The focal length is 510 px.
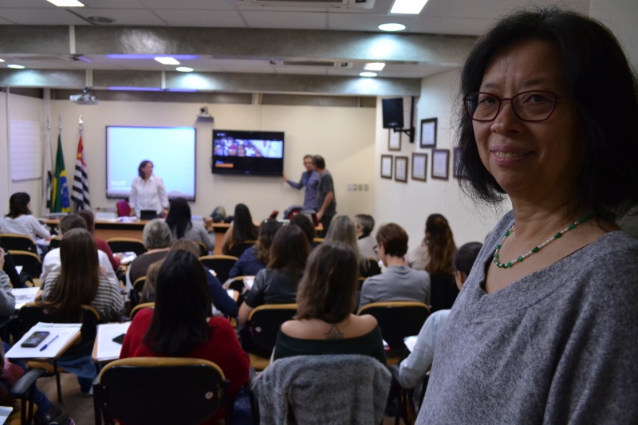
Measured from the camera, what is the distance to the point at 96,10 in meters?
4.40

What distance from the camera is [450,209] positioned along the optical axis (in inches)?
254

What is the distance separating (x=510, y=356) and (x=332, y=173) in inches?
393

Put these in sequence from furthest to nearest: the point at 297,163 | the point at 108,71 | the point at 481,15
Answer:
1. the point at 297,163
2. the point at 108,71
3. the point at 481,15

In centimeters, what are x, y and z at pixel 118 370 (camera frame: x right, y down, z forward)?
(-80, 63, 204)

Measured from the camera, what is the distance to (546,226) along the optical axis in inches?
29.9

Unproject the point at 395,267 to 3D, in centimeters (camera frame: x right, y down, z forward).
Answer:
(51, 37, 339)

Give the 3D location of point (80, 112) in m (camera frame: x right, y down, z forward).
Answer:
(-4.95, -2.08, 10.55)

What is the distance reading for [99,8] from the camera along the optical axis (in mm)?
4320

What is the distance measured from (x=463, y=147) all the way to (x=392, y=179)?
7828 millimetres

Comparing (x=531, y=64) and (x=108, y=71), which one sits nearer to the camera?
(x=531, y=64)

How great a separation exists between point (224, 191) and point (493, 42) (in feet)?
33.0

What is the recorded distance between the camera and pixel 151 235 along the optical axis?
434cm

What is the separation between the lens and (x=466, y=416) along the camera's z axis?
75 centimetres

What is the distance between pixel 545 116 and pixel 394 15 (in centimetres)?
387

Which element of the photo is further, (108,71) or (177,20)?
(108,71)

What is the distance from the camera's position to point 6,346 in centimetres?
324

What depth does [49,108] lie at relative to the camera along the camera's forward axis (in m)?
10.6

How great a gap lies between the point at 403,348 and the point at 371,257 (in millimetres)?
1738

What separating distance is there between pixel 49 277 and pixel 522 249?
318 centimetres

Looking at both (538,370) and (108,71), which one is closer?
(538,370)

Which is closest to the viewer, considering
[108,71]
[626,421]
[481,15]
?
[626,421]

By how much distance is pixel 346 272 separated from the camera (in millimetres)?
2350
